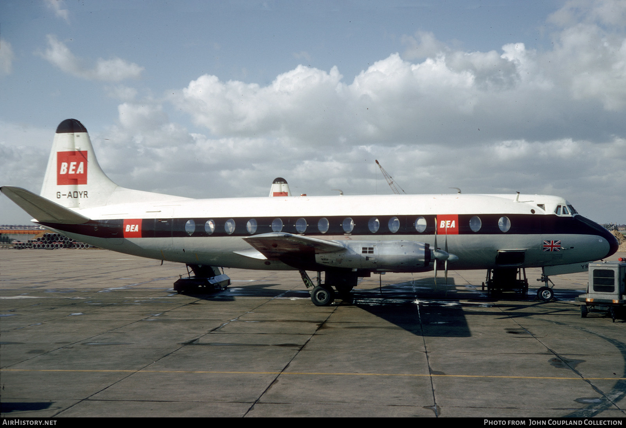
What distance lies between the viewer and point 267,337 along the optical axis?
43.0 feet

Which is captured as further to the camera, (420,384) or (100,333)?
(100,333)

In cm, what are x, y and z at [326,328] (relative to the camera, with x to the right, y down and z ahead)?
(45, 380, 1434)

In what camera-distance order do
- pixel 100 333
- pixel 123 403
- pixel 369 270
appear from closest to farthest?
pixel 123 403 → pixel 100 333 → pixel 369 270

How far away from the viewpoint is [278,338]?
42.4ft

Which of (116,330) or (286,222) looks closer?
(116,330)

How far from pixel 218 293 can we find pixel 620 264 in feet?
57.6

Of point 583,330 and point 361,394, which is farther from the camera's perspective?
point 583,330

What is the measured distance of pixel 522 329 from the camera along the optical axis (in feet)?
45.9

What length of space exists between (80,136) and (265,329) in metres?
15.7

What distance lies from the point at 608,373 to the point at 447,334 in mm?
4449

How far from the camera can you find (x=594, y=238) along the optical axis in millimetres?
18672

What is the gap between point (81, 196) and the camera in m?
22.5

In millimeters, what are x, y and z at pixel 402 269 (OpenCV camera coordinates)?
(3295, 2055, 15844)

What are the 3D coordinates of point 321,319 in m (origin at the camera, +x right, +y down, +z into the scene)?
(0.31, 3.87, 15.84)

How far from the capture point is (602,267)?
15023mm

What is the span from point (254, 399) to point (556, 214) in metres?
16.3

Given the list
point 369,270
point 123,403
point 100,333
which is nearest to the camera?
point 123,403

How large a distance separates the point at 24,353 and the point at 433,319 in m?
12.8

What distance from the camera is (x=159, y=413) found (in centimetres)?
737

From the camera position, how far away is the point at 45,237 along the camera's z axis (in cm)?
7350

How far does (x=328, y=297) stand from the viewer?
18203 millimetres

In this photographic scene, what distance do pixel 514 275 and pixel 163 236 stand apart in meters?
17.1
